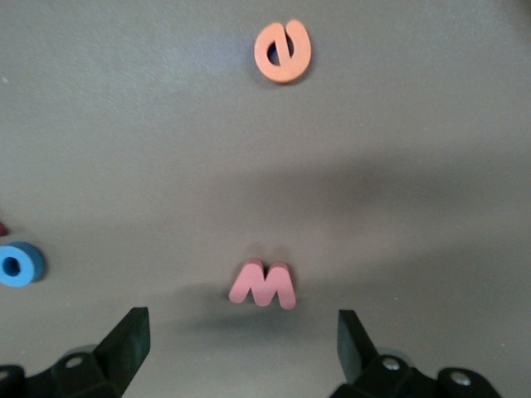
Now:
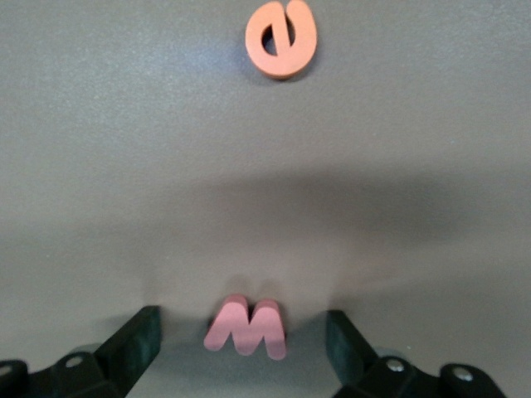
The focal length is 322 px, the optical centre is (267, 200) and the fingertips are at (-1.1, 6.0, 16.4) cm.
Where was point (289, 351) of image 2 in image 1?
[299, 302]
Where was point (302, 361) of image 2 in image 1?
[310, 311]
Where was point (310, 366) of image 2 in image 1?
[316, 315]
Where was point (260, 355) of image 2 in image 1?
[274, 305]
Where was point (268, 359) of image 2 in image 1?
[281, 309]
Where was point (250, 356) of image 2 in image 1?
[266, 306]
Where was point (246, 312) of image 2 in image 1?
[262, 271]
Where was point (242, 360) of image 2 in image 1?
[260, 311]
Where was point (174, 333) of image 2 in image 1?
[205, 289]
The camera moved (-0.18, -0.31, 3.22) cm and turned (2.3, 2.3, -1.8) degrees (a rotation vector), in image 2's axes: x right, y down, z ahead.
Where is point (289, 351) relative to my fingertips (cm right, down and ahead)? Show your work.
Match in image 1: (299, 302)
Lens distortion: small
With the camera's turn undone = (299, 302) rotated by (-2.3, -2.3, 1.8) degrees = (283, 317)
Shift in y = 317 - 351 = -34 px
Pixels from centre = 317 - 200 = 117 px
Depth = (focal length · move down - pixels from centre · move ahead) / shift = (322 · (-0.31) - 117 · 3.22) / (-34) = (-99.82 - 376.74) / (-34) = -476.56 / (-34) = 14.0 cm
Right of the camera = (x - centre x) · depth / focal length = (289 - 267) · 14.0 / 322 = 1.0 cm
Down from the camera = (y - centre y) · depth / focal length = (351 - 200) · 14.0 / 322 = 6.6 cm
Offset = (right, down, depth) - fingertips = (1.0, 6.6, 14.0) - (-1.1, 6.0, 16.4) = (2.1, 0.6, -2.4) cm
Between the fingers? maybe
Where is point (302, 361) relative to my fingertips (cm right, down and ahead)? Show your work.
Match in image 1: (310, 311)
Lens distortion: small
With the camera's turn undone = (310, 311) rotated by (-2.3, -2.3, 1.8) degrees = (294, 326)
Shift in y = 326 - 361 = -35 px
Pixels from centre = 326 - 200 = 126 px
Depth = (focal length · move down - pixels from centre · move ahead) / shift = (322 · (-0.31) - 126 · 3.22) / (-35) = (-99.82 - 405.72) / (-35) = -505.54 / (-35) = 14.4 cm
Right of the camera = (x - centre x) · depth / focal length = (302 - 267) · 14.4 / 322 = 1.6 cm
Down from the camera = (y - centre y) · depth / focal length = (361 - 200) · 14.4 / 322 = 7.2 cm
Offset = (right, down, depth) - fingertips = (1.6, 7.2, 14.4) - (-1.1, 6.0, 16.4) = (2.7, 1.2, -2.0) cm
Between the fingers? maybe
